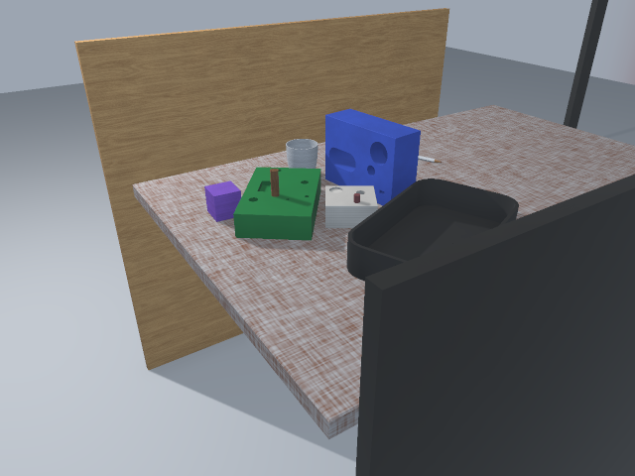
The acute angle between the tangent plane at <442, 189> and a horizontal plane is 90°.
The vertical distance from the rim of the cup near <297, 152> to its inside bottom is 68mm.
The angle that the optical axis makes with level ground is 30°.
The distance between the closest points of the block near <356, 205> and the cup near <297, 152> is 120mm.
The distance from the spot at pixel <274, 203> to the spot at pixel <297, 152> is 197mm.
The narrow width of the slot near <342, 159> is 38mm.
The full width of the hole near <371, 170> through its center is 20mm.
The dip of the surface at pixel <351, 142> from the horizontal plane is 90°.
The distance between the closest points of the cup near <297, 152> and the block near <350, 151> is 18mm.
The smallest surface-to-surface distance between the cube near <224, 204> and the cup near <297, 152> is 156mm.
